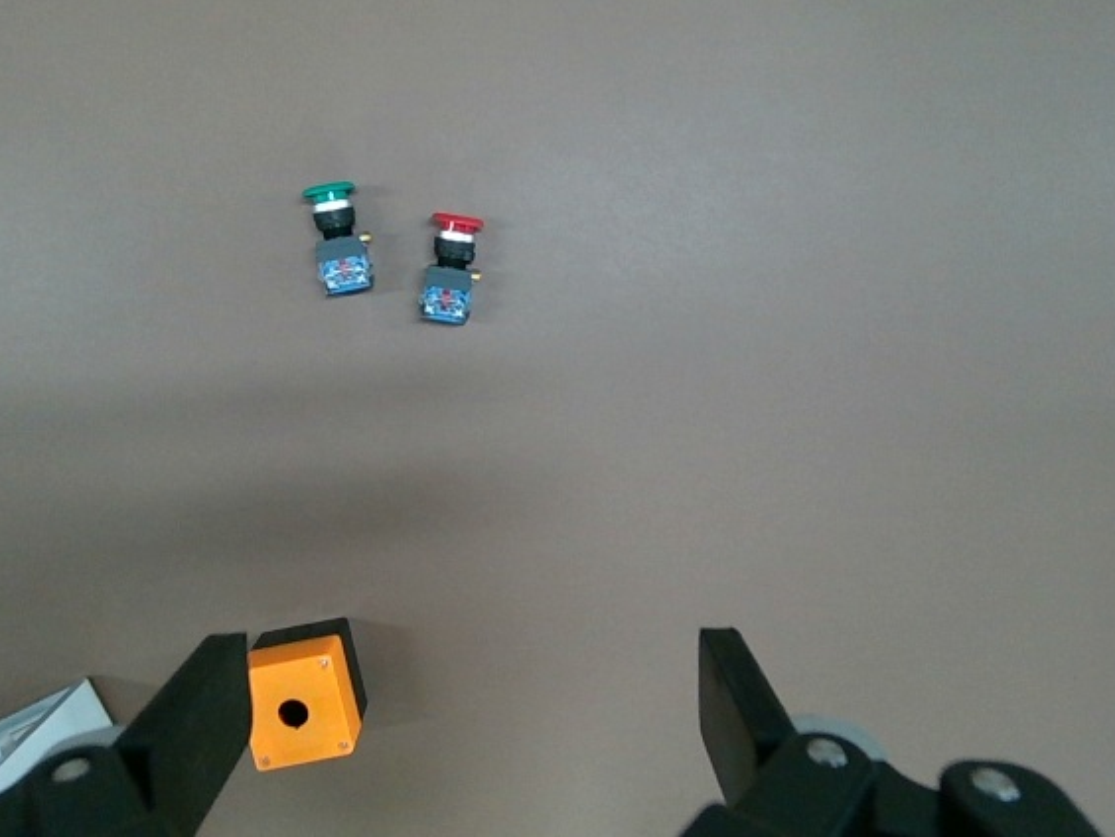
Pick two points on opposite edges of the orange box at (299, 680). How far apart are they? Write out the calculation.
Real size ≈ 9.5 cm
Edge pixels: (290, 630), (314, 760)
Size in the image = sqrt((314 - 290)^2 + (760 - 630)^2) = 132 px
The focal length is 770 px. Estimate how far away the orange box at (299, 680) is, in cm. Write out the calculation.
Depth = focal length * real size / size in the image = 770 * 9.5 / 132 = 55.4 cm
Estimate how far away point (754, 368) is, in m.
0.589
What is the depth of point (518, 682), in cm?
61.6
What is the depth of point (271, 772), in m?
0.620
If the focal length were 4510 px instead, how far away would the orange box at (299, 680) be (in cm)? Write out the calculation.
Depth = focal length * real size / size in the image = 4510 * 9.5 / 132 = 324.6 cm
